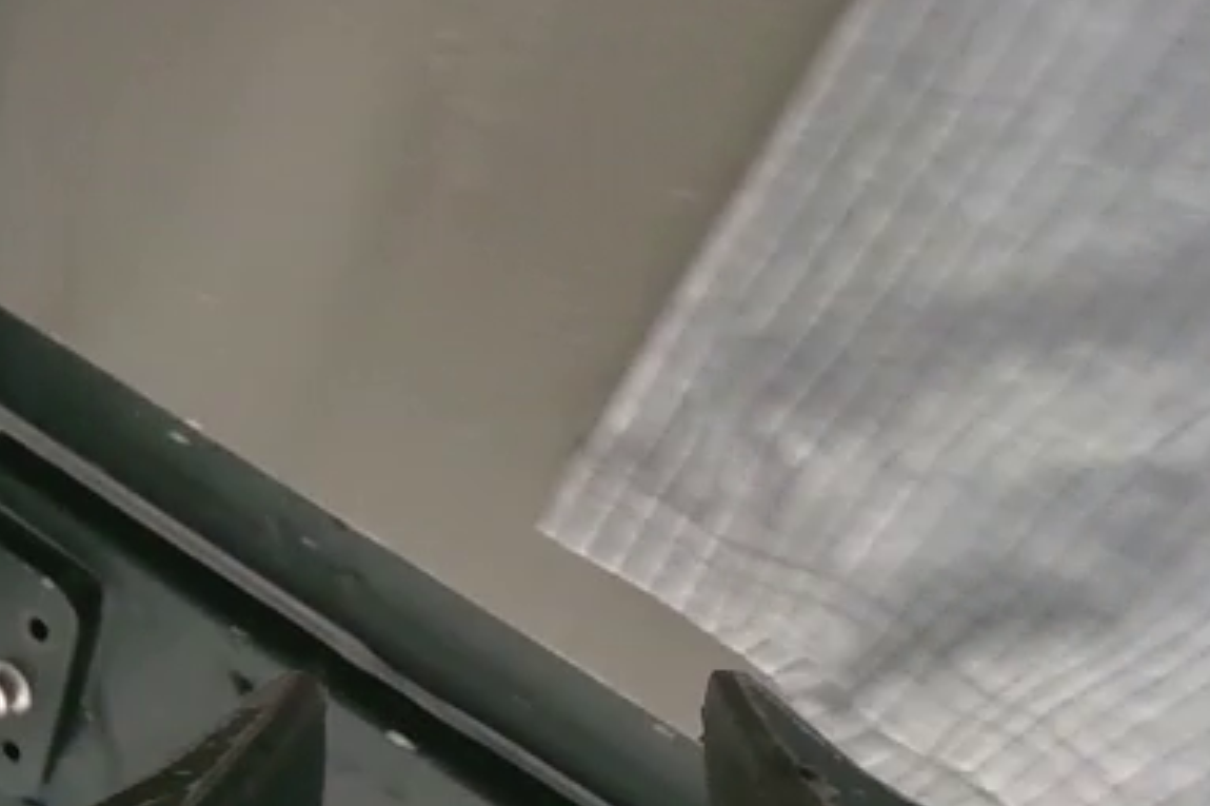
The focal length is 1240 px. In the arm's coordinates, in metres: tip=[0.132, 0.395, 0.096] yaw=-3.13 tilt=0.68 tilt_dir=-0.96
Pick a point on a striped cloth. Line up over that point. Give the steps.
Striped cloth: pixel (1088, 421)
Going straight down, the gripper lands at: (712, 507)
Error right in the image ≈ 0.059 m
Error up in the image ≈ 0.022 m
Image right, in the arm's axes = (cos(yaw), sin(yaw)) = (cos(-3.13), sin(-3.13)) = (-1.000, -0.012)
Image up, in the arm's axes = (-sin(yaw), cos(yaw)) = (0.012, -1.000)
Move = error right * image right + error up * image up = 0.059 * (-1.000, -0.012) + 0.022 * (0.012, -1.000) = (-0.059, -0.023) m
Target = tip + move = (0.132, 0.395) + (-0.059, -0.023) = (0.073, 0.372) m
Length of the move = sqrt((-0.059)^2 + (-0.023)^2) = 0.063 m
Lined up to begin with (within 0.02 m)? 0.063 >= 0.02, so no
